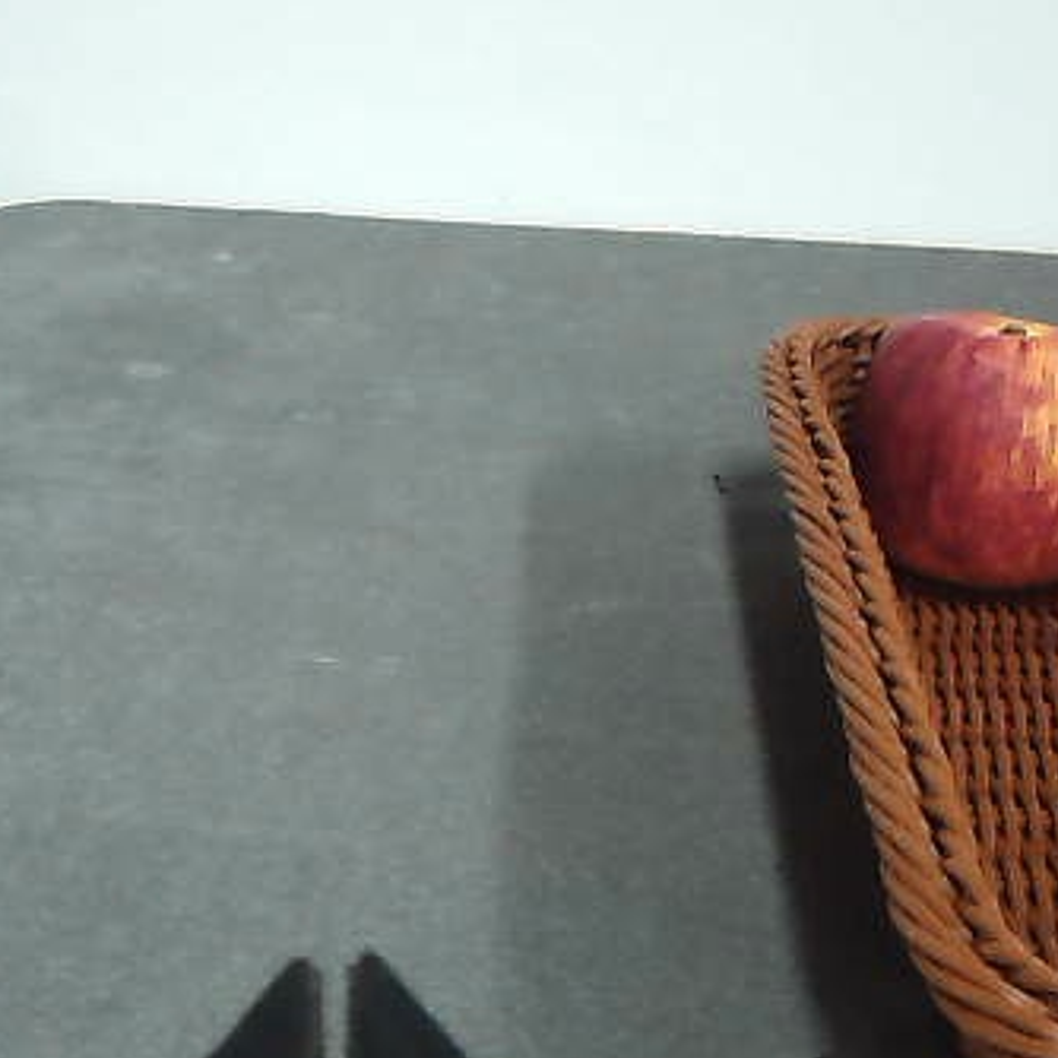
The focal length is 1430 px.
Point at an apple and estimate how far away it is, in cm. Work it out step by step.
Location: (993, 445)
Edges: (996, 315), (996, 587)
Apparent span = 587 - 315 = 272 px
Real span ~ 7.0 cm
Distance from the camera = focal length * real span / apparent span = 1430 * 7.0 / 272 = 36.8 cm
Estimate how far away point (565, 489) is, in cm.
46.1
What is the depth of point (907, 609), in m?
0.383
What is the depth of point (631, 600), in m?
0.403
